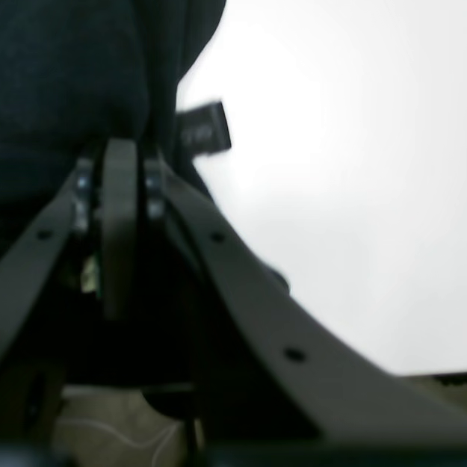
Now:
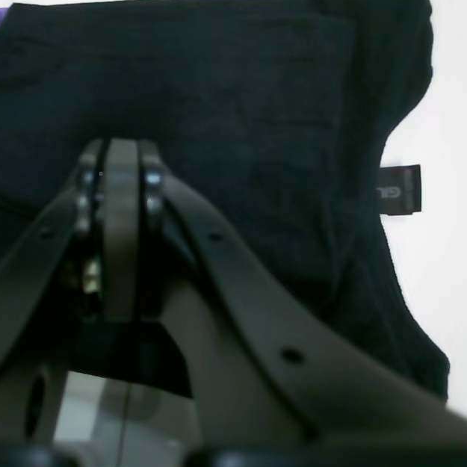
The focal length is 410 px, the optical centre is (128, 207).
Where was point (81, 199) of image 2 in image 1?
on the gripper
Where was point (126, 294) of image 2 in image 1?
on the gripper
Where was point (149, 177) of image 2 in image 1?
on the gripper
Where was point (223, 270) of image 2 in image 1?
on the gripper
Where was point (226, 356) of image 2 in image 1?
on the gripper
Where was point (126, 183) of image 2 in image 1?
on the gripper
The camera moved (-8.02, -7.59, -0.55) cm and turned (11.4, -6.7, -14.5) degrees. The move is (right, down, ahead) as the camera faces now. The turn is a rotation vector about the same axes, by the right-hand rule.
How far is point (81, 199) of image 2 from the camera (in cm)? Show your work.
Match in image 1: it moves with the camera, so can't triangulate
Depth ~ 9.7 cm
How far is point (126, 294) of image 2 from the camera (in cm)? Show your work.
Match in image 1: it moves with the camera, so can't triangulate
Depth ~ 9.8 cm
